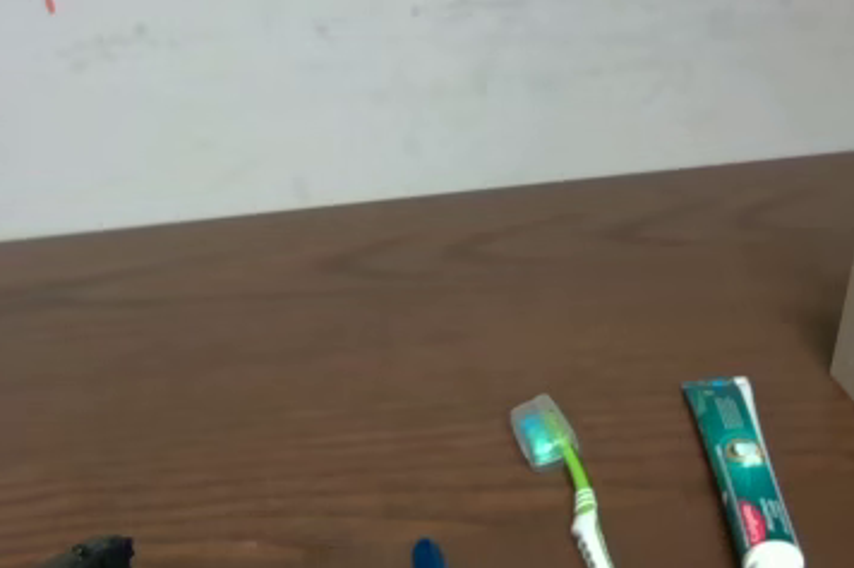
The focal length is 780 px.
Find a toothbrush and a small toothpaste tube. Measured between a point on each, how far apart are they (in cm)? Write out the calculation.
Toothbrush: pixel (543, 430), depth ≈ 36.3 cm
Small toothpaste tube: pixel (718, 399), depth ≈ 36.7 cm
Difference across the image ≈ 8.4 cm
Depth difference = 36.7 − 36.3 = 0.4 cm
Total distance = √(difference across the image² + depth difference²) = √(8.4² + 0.4²) = 8.4 cm
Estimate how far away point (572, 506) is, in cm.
33.6
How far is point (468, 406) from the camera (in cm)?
39.8
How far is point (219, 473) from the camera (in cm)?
36.6
